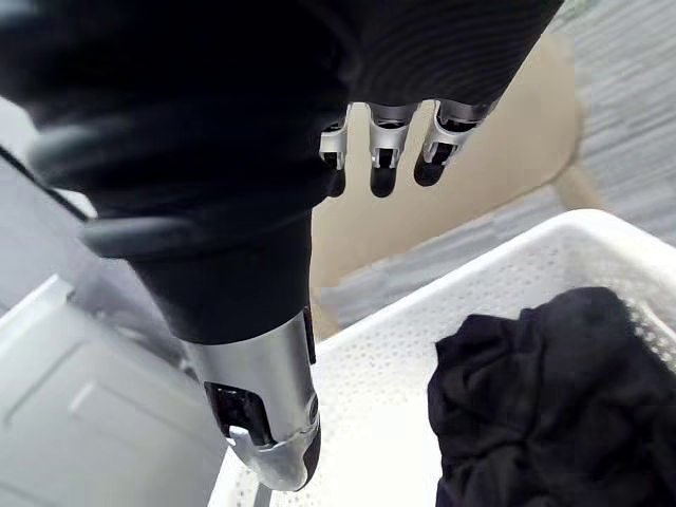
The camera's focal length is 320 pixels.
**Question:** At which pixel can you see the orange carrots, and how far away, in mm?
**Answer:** No orange carrots in view, so I can't say.

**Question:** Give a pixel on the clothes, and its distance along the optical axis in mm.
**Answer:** <548, 401>, 226 mm

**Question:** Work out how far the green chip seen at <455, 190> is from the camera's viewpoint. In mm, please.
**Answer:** I can't tell, because I don't see any green chip.

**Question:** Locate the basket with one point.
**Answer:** <391, 379>

